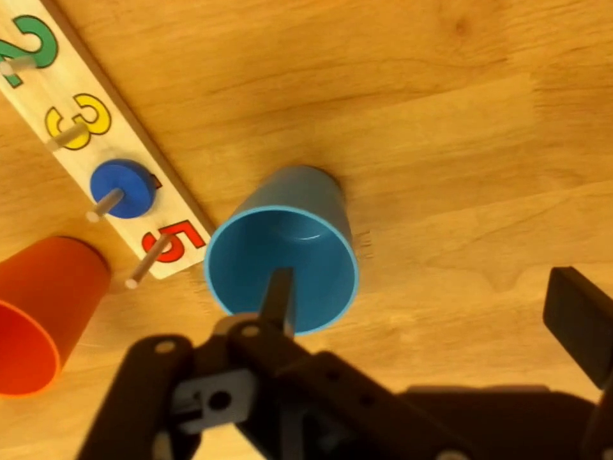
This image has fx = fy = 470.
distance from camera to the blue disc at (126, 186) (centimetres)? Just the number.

29

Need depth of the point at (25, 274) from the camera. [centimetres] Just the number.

29

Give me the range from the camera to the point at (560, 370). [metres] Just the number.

0.36

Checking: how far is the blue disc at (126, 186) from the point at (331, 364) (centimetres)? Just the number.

24

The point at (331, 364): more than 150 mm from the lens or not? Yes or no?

no

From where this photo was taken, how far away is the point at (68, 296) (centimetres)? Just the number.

30

